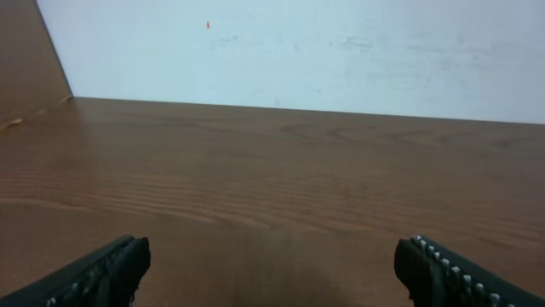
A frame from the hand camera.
Query: Does the TCP fall short of the wooden side board near [273, 197] after 30 cm along its heading? Answer yes or no.
Result: no
